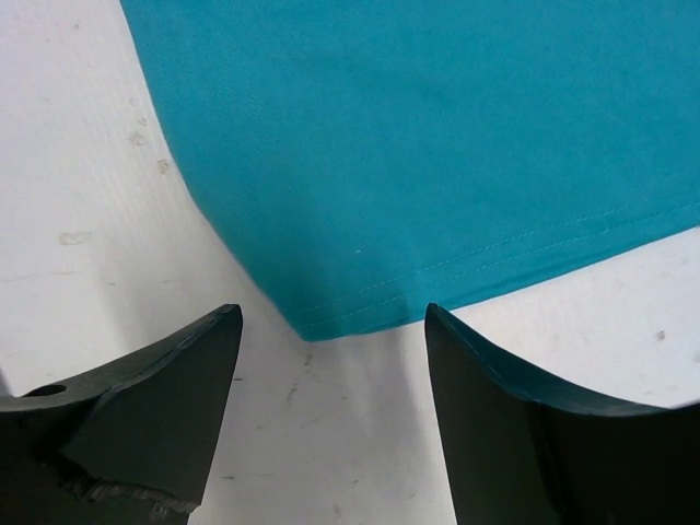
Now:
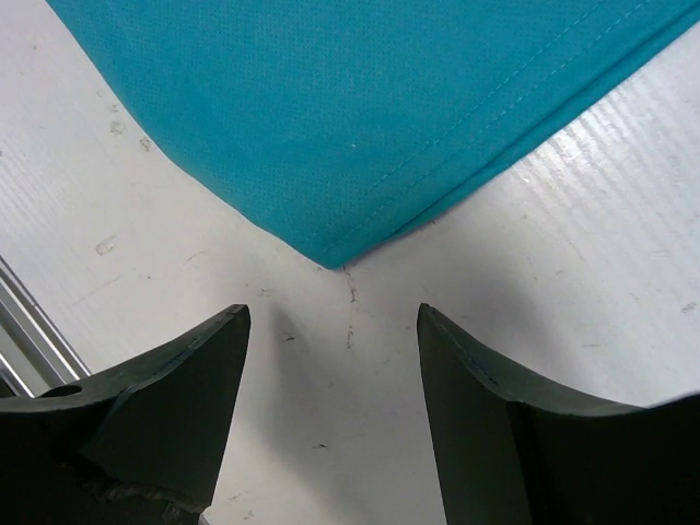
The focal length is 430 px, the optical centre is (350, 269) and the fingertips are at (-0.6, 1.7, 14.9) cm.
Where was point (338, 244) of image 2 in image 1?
[317, 322]
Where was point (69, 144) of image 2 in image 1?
[75, 130]
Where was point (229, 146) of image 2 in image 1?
[252, 207]
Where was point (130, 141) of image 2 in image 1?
[147, 157]
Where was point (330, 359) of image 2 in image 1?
[268, 405]
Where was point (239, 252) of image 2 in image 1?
[219, 294]
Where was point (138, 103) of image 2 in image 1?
[177, 131]
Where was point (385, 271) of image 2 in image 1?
[341, 351]
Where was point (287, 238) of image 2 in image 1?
[276, 304]
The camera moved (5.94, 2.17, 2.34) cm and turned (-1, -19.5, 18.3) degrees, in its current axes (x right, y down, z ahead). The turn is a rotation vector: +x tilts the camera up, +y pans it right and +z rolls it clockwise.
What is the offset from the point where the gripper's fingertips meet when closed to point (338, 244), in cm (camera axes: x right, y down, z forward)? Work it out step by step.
In image 1: (317, 322)
Lens distortion: small
Corrected for the turn = (317, 322) rotated by (1, 19.5, -18.3) degrees = (482, 300)
Shift in x = 482 − 338 = 144 px
Pixels from centre = 482 − 350 = 132 px
Depth = (focal length × move right − pixels from centre × move ahead) / shift = (430 × 5.94 − 132 × 2.34) / 144 = (2554.2 − 308.88) / 144 = 2245.32 / 144 = 15.6 cm
Right of the camera = (x − centre x) × depth / focal length = (338 − 350) × 15.6 / 430 = -0.4 cm
Down from the camera = (y − centre y) × depth / focal length = (244 − 269) × 15.6 / 430 = -0.9 cm
Offset = (right, down, depth) − fingertips = (-0.4, -0.9, 15.6) − (-0.6, 1.7, 14.9) = (0.2, -2.6, 0.7) cm
Between the fingers? no
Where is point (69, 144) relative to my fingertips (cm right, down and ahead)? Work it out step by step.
In image 1: (75, 130)
Lens distortion: small
Corrected for the turn = (75, 130) rotated by (1, 19.5, -18.3) degrees = (222, 202)
Shift in x = 222 − 69 = 153 px
Pixels from centre = 222 − 350 = -128 px
Depth = (focal length × move right − pixels from centre × move ahead) / shift = (430 × 5.94 − (-128) × 2.34) / 153 = (2554.2 − (-299.52)) / 153 = 2853.72 / 153 = 18.7 cm
Right of the camera ≈ -12.4 cm
Down from the camera ≈ -5.5 cm
Offset = (right, down, depth) − fingertips = (-12.4, -5.5, 18.7) − (-0.6, 1.7, 14.9) = (-11.8, -7.2, 3.8) cm
Between the fingers? no
